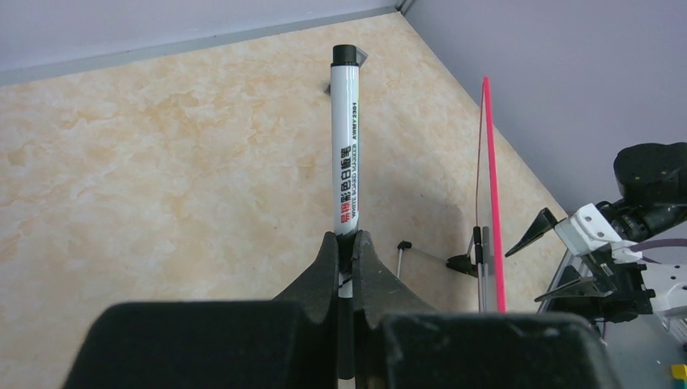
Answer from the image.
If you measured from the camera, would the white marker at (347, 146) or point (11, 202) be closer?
the white marker at (347, 146)

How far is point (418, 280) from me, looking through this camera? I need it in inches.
21.4 inches

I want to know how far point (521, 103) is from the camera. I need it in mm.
873 millimeters

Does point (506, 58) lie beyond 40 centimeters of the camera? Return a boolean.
true

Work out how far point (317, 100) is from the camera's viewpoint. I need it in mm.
621 millimeters

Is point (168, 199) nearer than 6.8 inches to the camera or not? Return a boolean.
false

